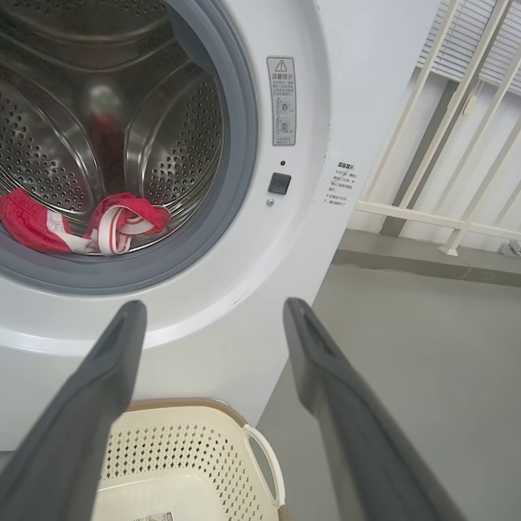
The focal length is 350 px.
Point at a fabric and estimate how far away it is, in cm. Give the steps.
Position in the image: (128, 218)
Edges: (1, 219), (164, 227)
Size in the image = √((164 − 1)² + (227 − 219)²) = 163 px
Actual size ≈ 19.0 cm
Distance = focal length × actual size ÷ size in the image = 350 × 19.0 ÷ 163 = 40.8 cm
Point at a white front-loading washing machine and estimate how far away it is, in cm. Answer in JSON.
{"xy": [99, 95], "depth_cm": 55.9}
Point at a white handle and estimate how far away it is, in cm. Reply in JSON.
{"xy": [250, 429], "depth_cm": 47.0}
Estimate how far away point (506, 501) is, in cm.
61.5
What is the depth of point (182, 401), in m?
0.501
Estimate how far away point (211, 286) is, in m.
0.434
